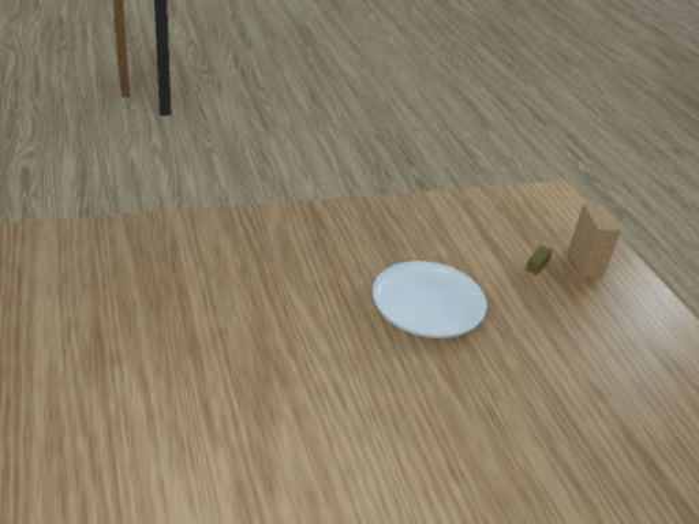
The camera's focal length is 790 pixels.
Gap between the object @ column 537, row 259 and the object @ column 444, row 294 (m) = 0.110
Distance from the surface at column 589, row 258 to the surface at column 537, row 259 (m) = 0.076
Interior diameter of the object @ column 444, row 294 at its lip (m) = 0.156
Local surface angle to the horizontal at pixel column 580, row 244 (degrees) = 90
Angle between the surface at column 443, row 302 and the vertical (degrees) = 90
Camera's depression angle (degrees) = 37
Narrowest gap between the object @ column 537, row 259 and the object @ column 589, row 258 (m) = 0.038
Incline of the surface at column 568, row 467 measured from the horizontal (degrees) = 0
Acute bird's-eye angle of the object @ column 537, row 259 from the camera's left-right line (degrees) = 57
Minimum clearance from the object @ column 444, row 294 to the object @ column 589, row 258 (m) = 0.183
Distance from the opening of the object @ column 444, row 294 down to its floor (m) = 0.017
